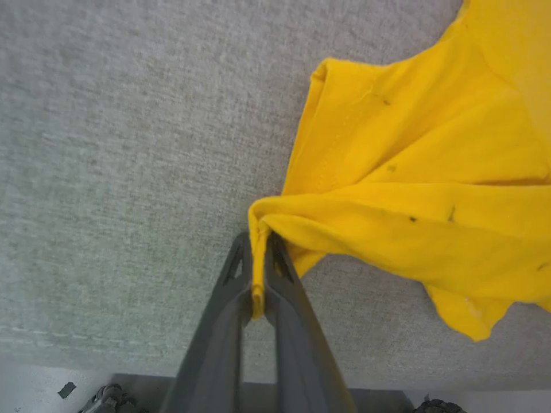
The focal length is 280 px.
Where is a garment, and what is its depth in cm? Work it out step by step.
Position in the image: (463, 171)
Opposite edges: (443, 35), (443, 319)
Apparent span = 319 - 35 = 284 px
Physical span ≈ 11.6 cm
Distance = focal length × physical span / apparent span = 280 × 11.6 / 284 = 11.4 cm
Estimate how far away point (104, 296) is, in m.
0.092
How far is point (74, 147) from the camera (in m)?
0.083
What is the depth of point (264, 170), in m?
0.098
